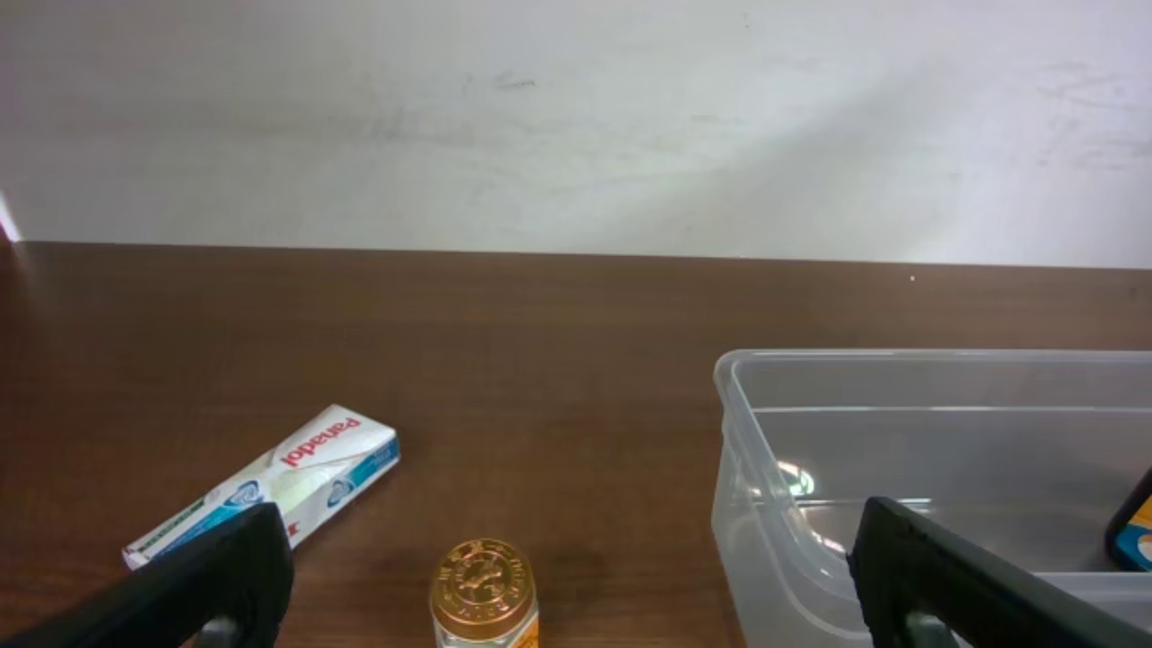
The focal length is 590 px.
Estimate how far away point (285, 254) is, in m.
0.617
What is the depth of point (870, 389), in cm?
29.7
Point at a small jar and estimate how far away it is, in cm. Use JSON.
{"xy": [486, 612], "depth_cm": 21.5}
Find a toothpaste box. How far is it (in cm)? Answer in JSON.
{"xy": [310, 476], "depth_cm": 29.9}
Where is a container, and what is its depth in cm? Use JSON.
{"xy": [998, 438], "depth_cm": 31.4}
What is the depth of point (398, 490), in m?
0.331
